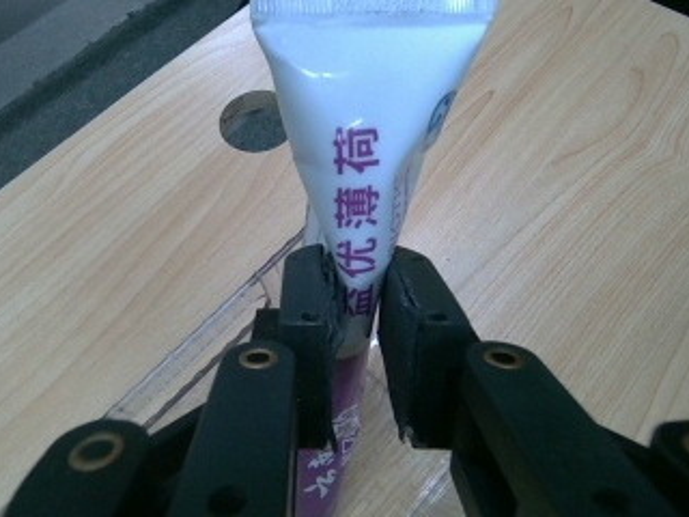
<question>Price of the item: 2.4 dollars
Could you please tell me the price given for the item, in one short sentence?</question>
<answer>The item's price is 2.4 dollars.</answer>
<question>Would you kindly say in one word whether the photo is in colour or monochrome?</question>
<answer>Colour</answer>
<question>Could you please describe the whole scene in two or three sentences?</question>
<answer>A black two-fingered gripper is holding a white and purple squeeze tube with purple Chinese characters printed on it. Below it is a light wood-grain surface with a round hole, and a clear plastic item sits behind the gripper. A dark grey area is visible in the upper left corner.</answer>
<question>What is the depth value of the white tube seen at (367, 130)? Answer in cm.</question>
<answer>Looks like 7.5 centimetres.</answer>
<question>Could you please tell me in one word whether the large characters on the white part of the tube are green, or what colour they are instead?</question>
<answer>Purple</answer>
